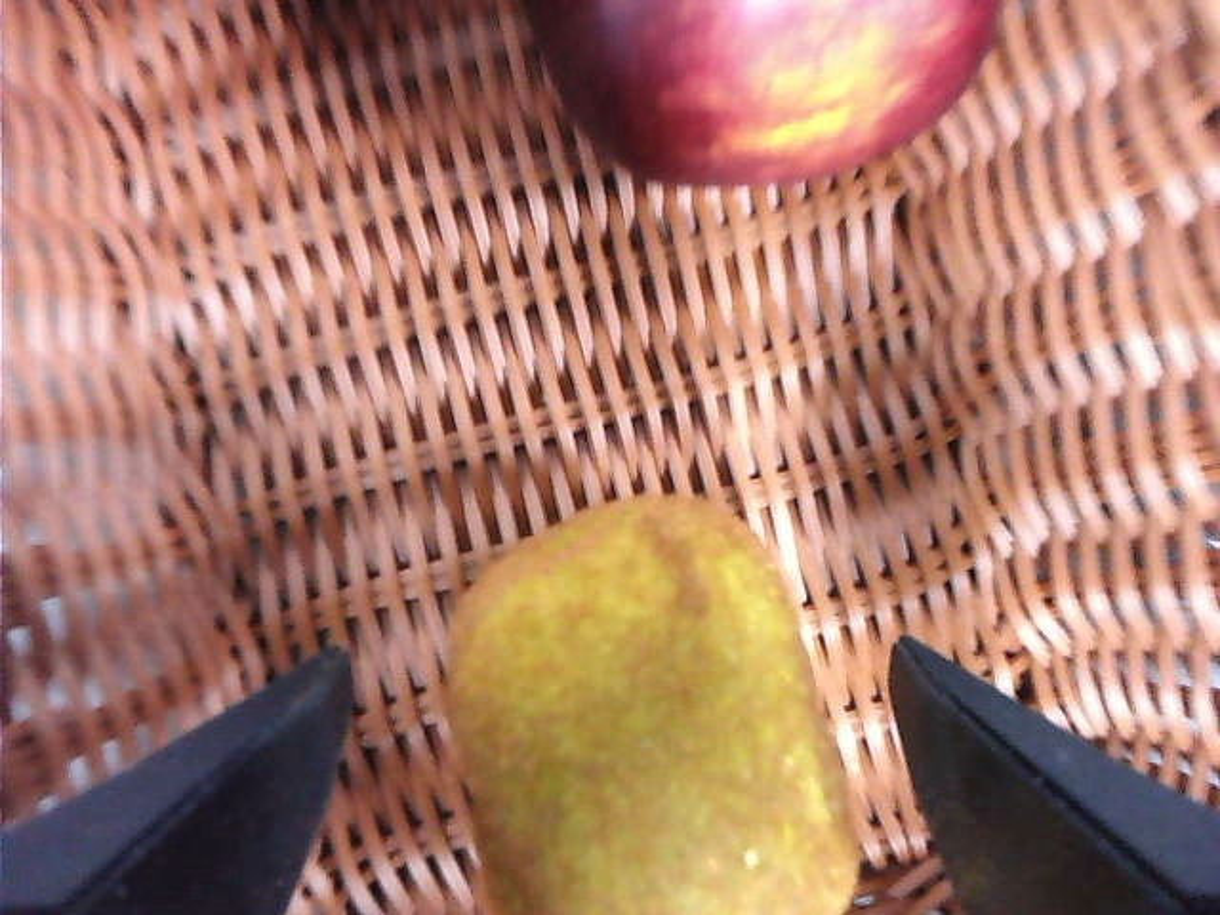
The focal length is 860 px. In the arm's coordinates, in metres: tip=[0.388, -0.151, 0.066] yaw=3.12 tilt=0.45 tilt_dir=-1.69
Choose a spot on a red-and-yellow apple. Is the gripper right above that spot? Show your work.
Red-and-yellow apple: at (763, 65)
Going straight down, the gripper lands at: (631, 666)
Offset right in the picture ≈ 0.014 m
Offset up in the picture ≈ 0.075 m
Picture right, in the arm's axes = (cos(yaw), sin(yaw)) = (cos(3.12), sin(3.12)) = (-1.000, 0.022)
Picture up, in the arm's axes = (-sin(yaw), cos(yaw)) = (-0.022, -1.000)
Move = offset right × picture right + offset up × picture up = 0.014 × (-1.000, 0.022) + 0.075 × (-0.022, -1.000) = (-0.016, -0.075) m
Goal = tip + move = (0.388, -0.151) + (-0.016, -0.075) = (0.372, -0.226) m
Distance to move = √((-0.016)² + (-0.075)²) = 0.077 m
Lined up (within 0.02 m)? 0.077 ≥ 0.02, so no
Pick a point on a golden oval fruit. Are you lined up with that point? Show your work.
Golden oval fruit: at (649, 746)
Going straight down, the gripper lands at: (631, 666)
Offset right in the picture ≈ 0.001 m
Offset up in the picture ≈ -0.008 m
Picture right, in the arm's axes = (cos(yaw), sin(yaw)) = (cos(3.12), sin(3.12)) = (-1.000, 0.022)
Picture up, in the arm's axes = (-sin(yaw), cos(yaw)) = (-0.022, -1.000)
Move = offset right × picture right + offset up × picture up = 0.001 × (-1.000, 0.022) + (-0.008) × (-0.022, -1.000) = (-0.001, 0.008) m
Goal = tip + move = (0.388, -0.151) + (-0.001, 0.008) = (0.387, -0.143) m
Distance to move = √((-0.001)² + 0.008²) = 0.008 m
Lined up (within 0.02 m)? 0.008 < 0.02, so yes
